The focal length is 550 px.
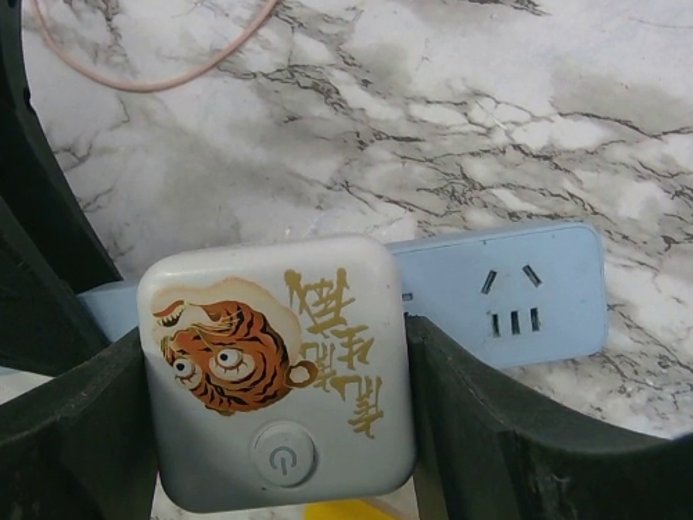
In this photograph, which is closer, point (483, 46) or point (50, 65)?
point (483, 46)

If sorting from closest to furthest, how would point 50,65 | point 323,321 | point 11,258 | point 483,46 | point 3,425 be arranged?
point 3,425 < point 323,321 < point 11,258 < point 483,46 < point 50,65

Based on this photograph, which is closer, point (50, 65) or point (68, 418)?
point (68, 418)

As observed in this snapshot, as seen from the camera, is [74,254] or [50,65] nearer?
[74,254]

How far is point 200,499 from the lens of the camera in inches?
4.39

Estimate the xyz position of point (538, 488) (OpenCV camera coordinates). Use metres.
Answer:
(0.022, 0.026, 0.063)

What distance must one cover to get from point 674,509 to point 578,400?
0.165 meters

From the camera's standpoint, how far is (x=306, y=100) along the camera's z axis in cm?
24.3

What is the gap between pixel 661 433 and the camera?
0.624 feet

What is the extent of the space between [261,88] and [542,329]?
16.2cm

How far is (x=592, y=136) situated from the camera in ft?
0.708

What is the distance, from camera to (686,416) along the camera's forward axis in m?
0.190

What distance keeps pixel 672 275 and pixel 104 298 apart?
0.644 feet

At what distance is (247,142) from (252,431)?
0.162 m

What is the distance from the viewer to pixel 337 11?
249 millimetres

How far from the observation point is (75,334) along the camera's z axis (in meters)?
0.155

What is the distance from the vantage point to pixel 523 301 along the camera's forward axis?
0.171 meters

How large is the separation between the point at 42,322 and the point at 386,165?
14.2 centimetres

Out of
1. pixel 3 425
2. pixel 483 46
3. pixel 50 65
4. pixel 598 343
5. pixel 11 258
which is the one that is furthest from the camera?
pixel 50 65

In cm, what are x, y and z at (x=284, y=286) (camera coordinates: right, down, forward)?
(-1.3, 0.5, 11.1)

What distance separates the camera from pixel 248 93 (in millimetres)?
249

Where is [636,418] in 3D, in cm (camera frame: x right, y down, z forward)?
(10.1, 5.5, 19.3)

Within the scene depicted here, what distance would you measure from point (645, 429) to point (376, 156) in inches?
5.60
